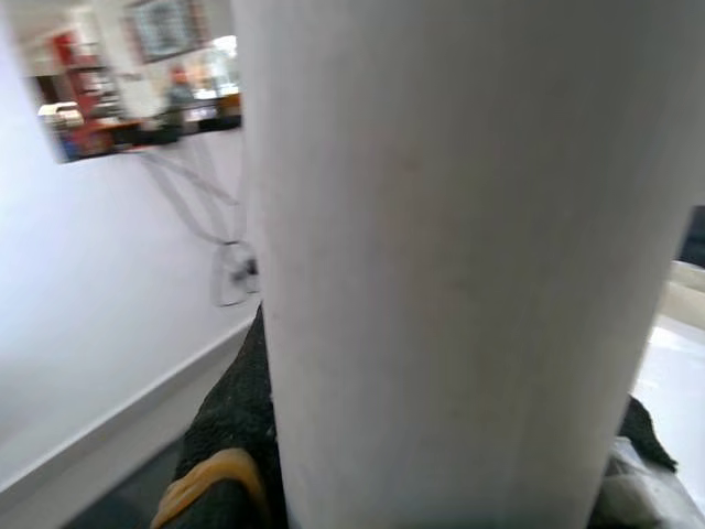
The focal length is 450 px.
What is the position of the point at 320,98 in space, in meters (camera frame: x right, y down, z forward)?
(-0.004, -0.017, 0.047)

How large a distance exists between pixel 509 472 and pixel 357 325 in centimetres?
2.7

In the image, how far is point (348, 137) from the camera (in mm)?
46

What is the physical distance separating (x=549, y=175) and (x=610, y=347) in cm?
2.4

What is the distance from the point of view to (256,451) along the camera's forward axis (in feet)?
0.209

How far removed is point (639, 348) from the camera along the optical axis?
2.26 inches

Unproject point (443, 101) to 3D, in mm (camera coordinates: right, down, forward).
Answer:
(8, -15, 42)

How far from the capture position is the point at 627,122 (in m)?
0.043

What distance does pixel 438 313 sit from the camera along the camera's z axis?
4.9 centimetres

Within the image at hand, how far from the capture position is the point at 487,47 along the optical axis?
40 millimetres

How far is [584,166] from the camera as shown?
0.141 feet

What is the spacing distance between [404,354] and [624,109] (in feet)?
0.109

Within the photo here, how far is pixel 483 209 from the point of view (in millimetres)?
44

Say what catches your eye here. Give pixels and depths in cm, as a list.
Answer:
- leg (442, 266): 4.7 cm

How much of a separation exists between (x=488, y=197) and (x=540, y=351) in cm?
1.9
